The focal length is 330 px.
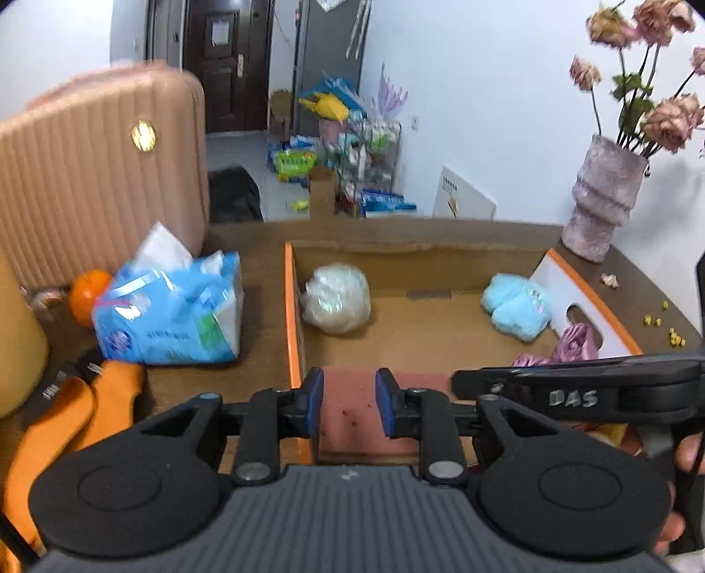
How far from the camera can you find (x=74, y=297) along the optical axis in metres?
0.251

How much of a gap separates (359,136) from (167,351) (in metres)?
1.900

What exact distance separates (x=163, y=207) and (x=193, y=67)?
174.68 inches

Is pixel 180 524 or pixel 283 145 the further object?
pixel 283 145

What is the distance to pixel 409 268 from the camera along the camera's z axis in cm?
35.0

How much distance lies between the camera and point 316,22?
6.477 ft

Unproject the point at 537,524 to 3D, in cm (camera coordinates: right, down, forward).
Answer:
(3.2, 4.0, 3.9)

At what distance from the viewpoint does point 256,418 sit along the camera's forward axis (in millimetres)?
81

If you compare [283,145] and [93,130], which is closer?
[93,130]

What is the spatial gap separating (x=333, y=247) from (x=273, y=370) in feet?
0.424

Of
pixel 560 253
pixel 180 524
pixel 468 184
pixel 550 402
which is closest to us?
pixel 180 524

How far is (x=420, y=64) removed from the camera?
57.54 inches

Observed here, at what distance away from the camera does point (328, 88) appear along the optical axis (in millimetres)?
2164

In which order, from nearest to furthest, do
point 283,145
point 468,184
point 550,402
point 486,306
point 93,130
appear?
point 550,402
point 93,130
point 486,306
point 468,184
point 283,145

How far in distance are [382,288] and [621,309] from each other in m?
0.420

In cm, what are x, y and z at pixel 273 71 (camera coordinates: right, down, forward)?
(-101.1, -289.9, 347.6)

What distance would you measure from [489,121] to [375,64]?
58.65 inches

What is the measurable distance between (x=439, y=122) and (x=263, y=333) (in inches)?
58.54

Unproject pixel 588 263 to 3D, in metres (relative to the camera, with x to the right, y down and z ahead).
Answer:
(0.462, -0.061, 0.518)

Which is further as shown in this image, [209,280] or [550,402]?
[209,280]

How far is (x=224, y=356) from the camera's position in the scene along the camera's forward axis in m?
0.262

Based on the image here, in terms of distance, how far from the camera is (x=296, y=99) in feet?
7.923

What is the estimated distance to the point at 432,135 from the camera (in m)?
1.479
